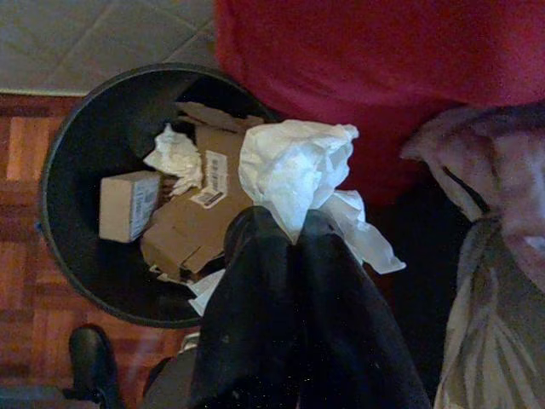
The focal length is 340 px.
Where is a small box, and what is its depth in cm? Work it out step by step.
Position in the image: (127, 205)
Endpoints: (100, 205), (156, 207)
Apparent size = sqrt((156 - 100)^2 + (207 - 205)^2) = 56 px
Actual size: about 8.3 cm
Distance from the camera = focal length * actual size / apparent size = 340 * 8.3 / 56 = 50.4 cm
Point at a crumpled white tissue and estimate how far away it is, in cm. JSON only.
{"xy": [294, 166], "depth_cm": 8.0}
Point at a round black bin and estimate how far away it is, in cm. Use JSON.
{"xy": [65, 162], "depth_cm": 39.5}
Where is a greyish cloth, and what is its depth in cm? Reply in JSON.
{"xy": [490, 255], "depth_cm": 35.2}
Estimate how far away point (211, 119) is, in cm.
46.8
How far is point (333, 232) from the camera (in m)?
0.074
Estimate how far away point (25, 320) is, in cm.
64.0
